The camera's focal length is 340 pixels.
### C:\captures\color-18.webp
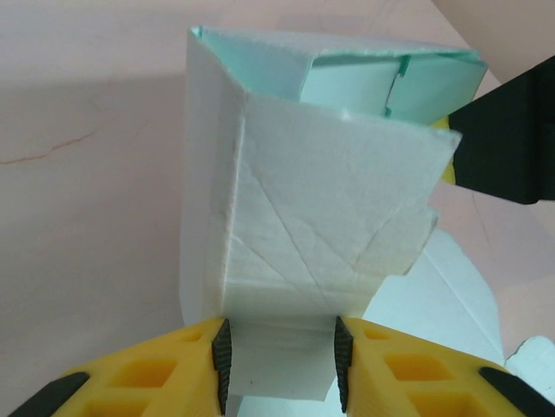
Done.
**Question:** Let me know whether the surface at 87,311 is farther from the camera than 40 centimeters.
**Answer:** No

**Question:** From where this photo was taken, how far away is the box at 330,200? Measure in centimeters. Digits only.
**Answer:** 7.4

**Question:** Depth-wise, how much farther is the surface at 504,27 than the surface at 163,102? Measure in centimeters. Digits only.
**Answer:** 34.3

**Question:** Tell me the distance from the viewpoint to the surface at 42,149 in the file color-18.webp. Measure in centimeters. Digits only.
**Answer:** 20.6

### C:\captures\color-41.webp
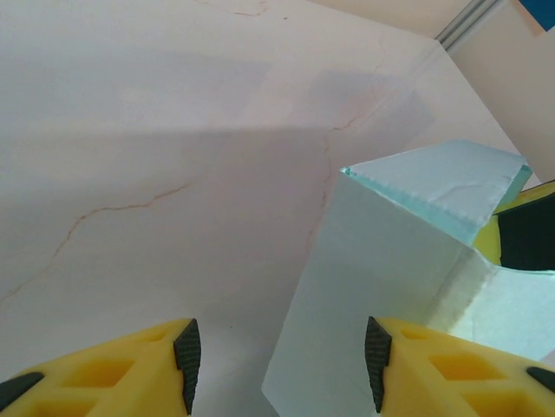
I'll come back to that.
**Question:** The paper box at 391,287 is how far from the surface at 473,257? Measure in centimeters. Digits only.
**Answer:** 2.4

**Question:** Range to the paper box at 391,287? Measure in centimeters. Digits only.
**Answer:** 9.8

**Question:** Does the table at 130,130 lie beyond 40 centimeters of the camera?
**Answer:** No

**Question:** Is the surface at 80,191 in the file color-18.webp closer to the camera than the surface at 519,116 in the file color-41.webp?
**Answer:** Yes

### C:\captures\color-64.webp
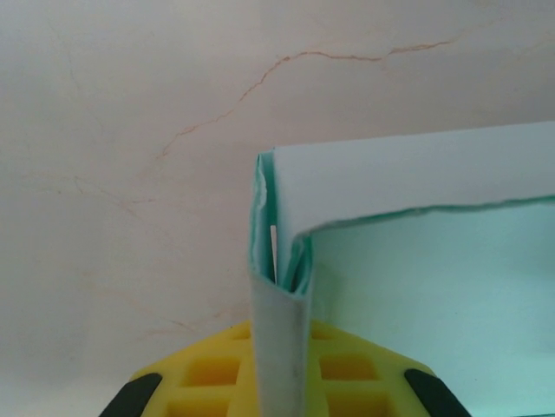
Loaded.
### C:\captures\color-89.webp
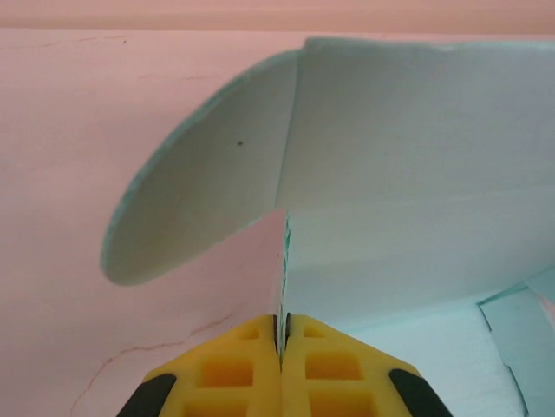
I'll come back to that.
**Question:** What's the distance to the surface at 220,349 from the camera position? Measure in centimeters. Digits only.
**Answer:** 7.3

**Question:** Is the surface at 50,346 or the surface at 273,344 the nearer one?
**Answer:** surface at 273,344

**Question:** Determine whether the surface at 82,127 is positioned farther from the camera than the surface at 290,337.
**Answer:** Yes

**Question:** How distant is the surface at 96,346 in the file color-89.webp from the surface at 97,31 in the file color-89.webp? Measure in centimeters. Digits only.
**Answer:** 27.7

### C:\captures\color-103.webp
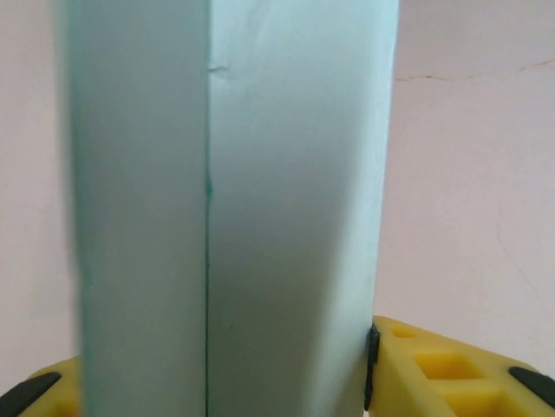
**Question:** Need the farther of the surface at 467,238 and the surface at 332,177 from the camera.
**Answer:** surface at 467,238

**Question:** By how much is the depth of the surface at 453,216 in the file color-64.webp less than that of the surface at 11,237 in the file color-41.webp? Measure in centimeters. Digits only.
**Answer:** 4.2

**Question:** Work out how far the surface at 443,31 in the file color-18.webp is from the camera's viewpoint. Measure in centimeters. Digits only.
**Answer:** 57.4

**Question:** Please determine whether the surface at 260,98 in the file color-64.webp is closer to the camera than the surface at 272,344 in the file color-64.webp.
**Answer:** No

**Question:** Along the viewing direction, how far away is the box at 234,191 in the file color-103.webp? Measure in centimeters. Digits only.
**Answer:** 7.0

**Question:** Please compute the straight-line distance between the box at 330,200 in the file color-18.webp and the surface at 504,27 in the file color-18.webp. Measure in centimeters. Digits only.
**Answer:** 73.3

